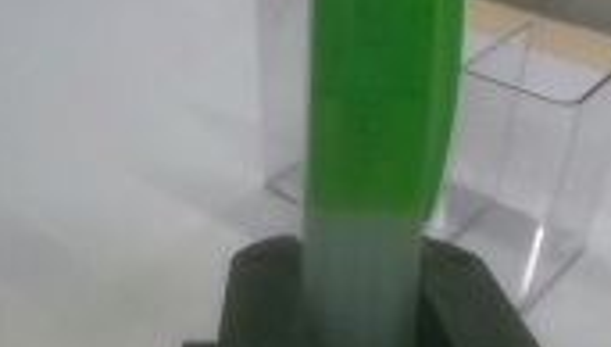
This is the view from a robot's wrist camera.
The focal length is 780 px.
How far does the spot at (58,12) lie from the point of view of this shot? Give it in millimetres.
495

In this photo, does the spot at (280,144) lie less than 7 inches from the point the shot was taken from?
No

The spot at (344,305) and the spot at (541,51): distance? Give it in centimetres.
22.8

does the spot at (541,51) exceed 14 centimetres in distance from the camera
Yes

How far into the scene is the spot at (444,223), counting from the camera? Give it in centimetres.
28.0

